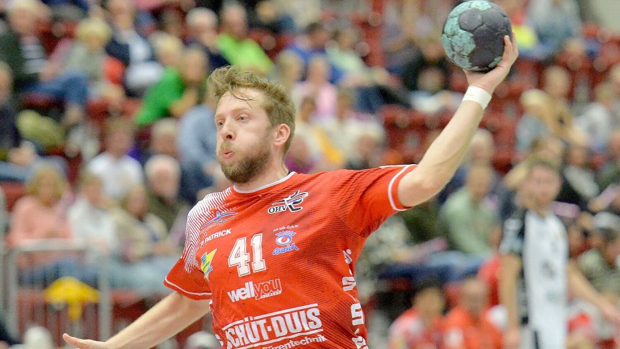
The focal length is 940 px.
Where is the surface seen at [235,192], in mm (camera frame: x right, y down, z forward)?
(-327, 80, 4113)

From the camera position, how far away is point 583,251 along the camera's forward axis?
10.8 meters

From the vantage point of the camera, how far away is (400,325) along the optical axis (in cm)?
970

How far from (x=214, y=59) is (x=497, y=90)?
526cm

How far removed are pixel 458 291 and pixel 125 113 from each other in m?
4.36

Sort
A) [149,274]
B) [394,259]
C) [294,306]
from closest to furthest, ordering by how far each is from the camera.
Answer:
1. [294,306]
2. [149,274]
3. [394,259]

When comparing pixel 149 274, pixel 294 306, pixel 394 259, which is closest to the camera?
pixel 294 306

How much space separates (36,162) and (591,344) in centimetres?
593

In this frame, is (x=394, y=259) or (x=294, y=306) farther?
(x=394, y=259)

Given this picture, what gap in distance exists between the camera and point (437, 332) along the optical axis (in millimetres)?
9500

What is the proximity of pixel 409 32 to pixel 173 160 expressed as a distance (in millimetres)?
7150

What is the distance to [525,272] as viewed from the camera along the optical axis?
24.7 ft

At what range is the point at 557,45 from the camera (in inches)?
649

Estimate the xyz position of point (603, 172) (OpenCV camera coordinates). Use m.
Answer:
(3.94, -0.03, 12.57)

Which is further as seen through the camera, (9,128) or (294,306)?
(9,128)

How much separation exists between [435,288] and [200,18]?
497 cm

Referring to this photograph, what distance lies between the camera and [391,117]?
13.6 metres

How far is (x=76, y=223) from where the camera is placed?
8.89m

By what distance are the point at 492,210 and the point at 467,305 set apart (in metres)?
2.30

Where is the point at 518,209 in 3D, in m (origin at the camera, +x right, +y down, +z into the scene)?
(1.72, 0.29, 7.72)

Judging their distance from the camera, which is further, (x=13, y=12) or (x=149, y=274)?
(x=13, y=12)

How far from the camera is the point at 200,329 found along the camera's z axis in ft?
29.3

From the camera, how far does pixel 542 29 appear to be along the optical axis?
16.6m
